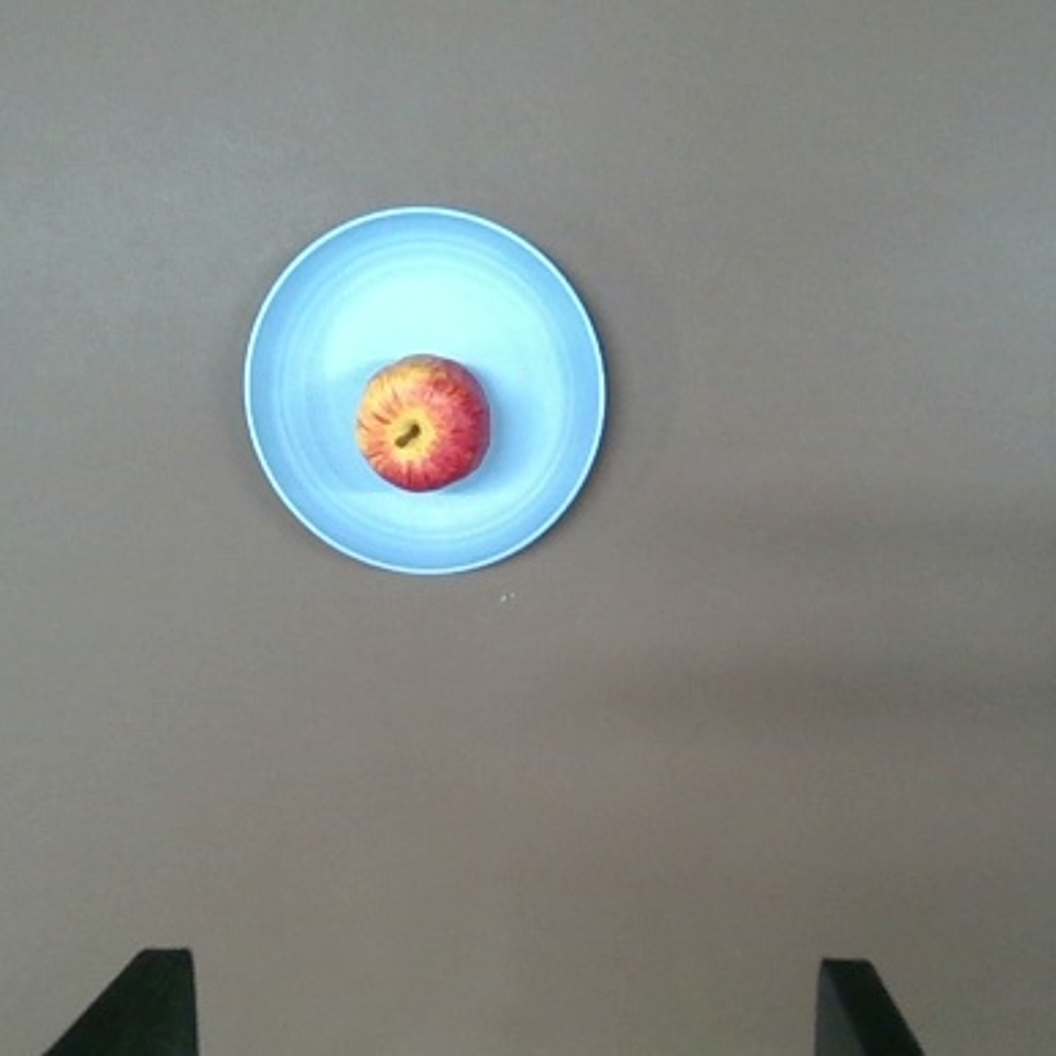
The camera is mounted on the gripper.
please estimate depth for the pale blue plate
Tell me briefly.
0.581 meters from the camera.
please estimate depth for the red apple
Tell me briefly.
0.548 meters from the camera.
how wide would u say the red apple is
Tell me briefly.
Probably around 0.068 meters.
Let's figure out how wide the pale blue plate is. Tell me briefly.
Something like 0.201 meters.
